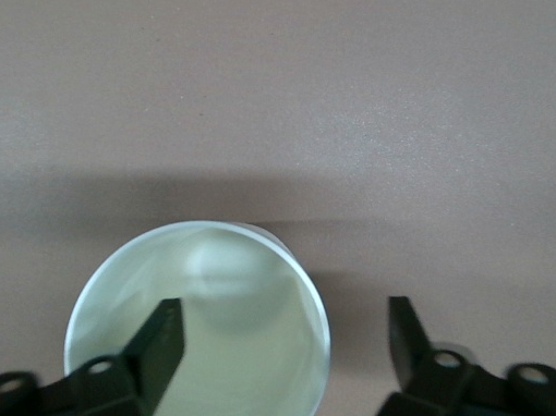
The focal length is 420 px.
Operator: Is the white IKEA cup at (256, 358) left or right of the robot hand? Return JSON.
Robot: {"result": "left"}
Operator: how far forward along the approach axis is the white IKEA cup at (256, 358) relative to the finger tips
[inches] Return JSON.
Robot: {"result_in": 0.5}
